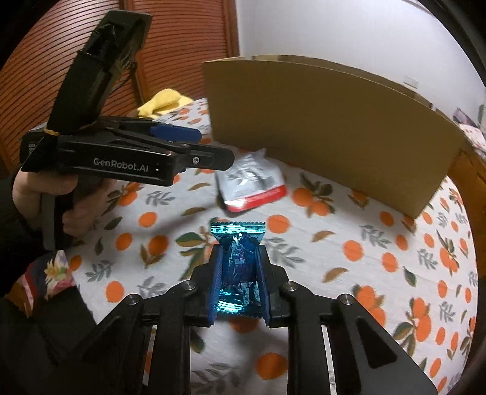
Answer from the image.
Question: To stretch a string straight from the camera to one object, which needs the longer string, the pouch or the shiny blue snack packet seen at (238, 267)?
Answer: the pouch

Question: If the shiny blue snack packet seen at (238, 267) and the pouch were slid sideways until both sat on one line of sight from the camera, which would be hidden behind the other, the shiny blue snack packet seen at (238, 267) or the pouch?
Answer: the pouch

